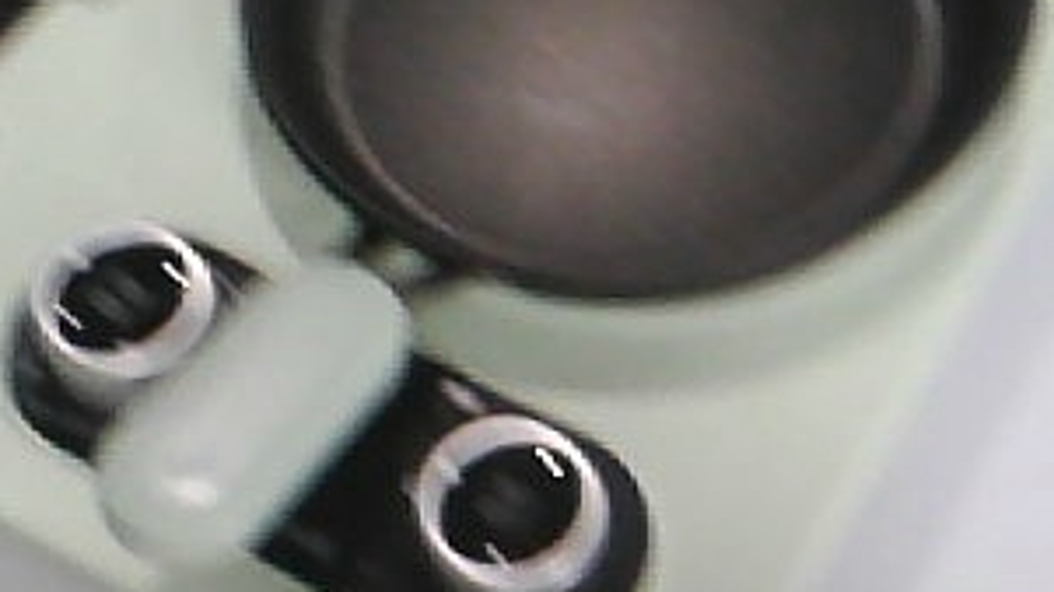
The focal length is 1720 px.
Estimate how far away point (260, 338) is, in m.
0.29
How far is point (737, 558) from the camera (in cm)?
31.0
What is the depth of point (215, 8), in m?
0.37
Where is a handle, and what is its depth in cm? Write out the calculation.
Location: (222, 446)
Endpoints: (126, 543), (384, 286)
Apparent size = sqrt((384 - 126)^2 + (543 - 286)^2) = 364 px
Real size ≈ 6.3 cm
Depth = focal length * real size / apparent size = 1720 * 6.3 / 364 = 29.8 cm
